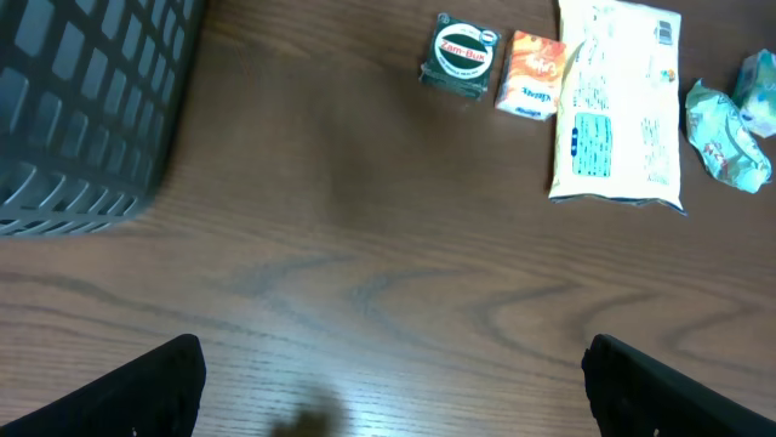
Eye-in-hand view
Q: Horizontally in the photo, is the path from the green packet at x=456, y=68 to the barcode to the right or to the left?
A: right
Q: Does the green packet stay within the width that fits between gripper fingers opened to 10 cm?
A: yes
